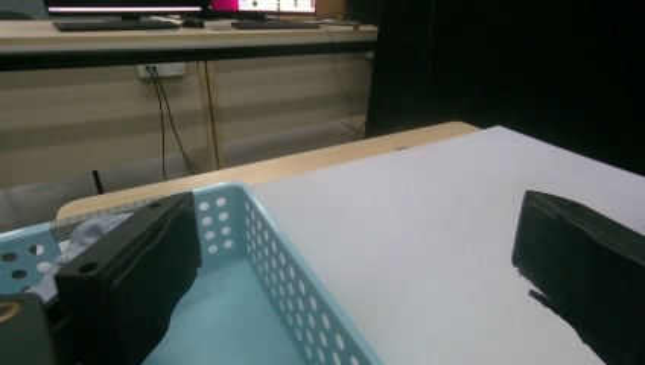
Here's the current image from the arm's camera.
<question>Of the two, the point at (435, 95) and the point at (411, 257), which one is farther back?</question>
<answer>point at (435, 95)</answer>
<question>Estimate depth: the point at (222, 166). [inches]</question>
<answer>63.9</answer>
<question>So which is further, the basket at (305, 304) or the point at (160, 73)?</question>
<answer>point at (160, 73)</answer>
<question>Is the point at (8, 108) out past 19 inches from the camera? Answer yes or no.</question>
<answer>yes</answer>
